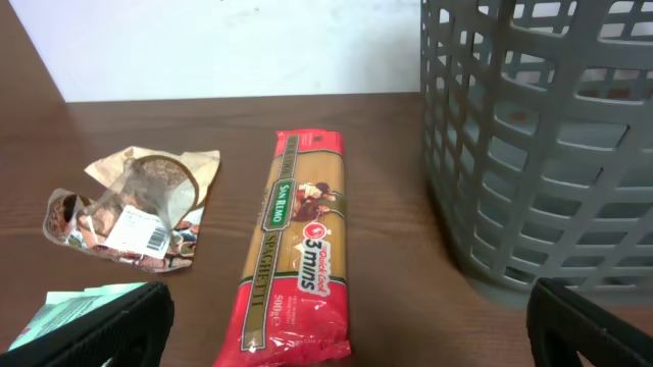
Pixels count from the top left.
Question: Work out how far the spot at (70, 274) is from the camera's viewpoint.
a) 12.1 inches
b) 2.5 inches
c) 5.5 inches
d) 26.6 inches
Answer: a

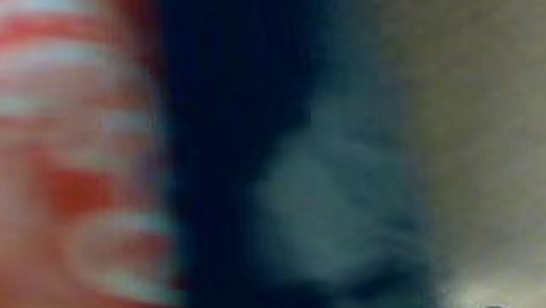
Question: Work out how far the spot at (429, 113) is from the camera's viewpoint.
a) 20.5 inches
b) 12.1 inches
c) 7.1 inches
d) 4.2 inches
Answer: d

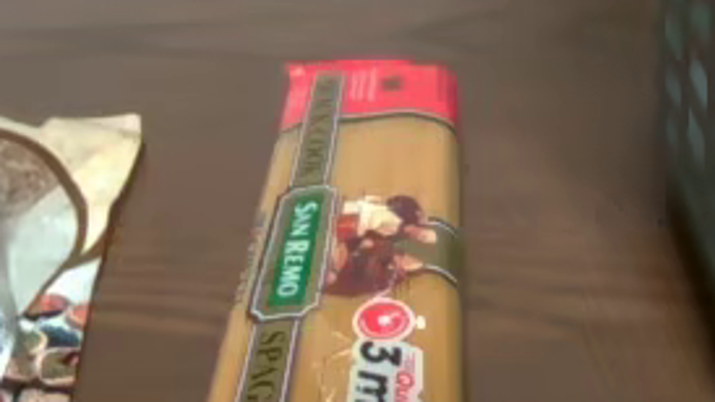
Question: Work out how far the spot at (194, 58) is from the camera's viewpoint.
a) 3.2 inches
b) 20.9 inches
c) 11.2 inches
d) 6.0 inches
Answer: b

